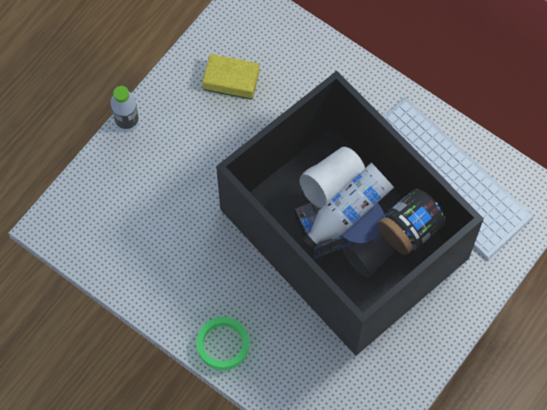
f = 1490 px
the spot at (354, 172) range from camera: 9 ft
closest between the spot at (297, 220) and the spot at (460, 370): the spot at (297, 220)
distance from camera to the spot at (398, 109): 10 ft
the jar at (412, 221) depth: 9 ft
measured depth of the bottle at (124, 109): 10 ft
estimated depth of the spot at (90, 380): 12 ft
